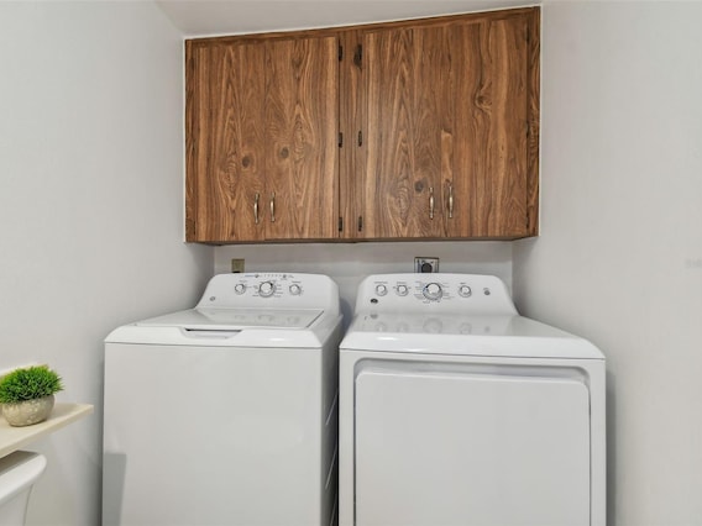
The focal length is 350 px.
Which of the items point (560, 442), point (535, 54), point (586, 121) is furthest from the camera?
point (535, 54)

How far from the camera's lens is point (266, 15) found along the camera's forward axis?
1.48 metres

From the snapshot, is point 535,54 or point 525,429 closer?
point 525,429

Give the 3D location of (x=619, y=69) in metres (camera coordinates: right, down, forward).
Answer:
(0.70, -0.51, 0.97)

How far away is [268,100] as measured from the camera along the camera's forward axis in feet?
5.17

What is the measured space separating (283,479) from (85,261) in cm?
88

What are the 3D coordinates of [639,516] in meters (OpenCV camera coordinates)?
(0.70, 0.62, 0.89)

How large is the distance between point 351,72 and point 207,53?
68 centimetres

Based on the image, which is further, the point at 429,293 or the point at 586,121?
the point at 429,293

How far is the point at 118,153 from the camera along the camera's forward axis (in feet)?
3.91

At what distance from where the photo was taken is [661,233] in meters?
0.81

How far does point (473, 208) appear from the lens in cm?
151

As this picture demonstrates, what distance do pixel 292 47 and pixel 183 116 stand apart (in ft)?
1.94

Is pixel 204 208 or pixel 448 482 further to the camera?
pixel 204 208

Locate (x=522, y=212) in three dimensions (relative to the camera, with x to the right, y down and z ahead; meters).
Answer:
(0.70, -0.21, 1.49)

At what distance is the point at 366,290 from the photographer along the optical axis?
1594 mm

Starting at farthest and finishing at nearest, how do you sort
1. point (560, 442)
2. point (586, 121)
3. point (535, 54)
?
point (535, 54), point (586, 121), point (560, 442)

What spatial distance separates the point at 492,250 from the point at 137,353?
5.26ft

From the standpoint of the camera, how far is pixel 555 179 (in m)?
1.35

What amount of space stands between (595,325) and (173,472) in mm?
1304

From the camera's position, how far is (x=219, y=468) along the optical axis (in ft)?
3.25

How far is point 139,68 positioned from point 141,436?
1.30 m

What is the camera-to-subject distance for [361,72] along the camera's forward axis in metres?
1.55
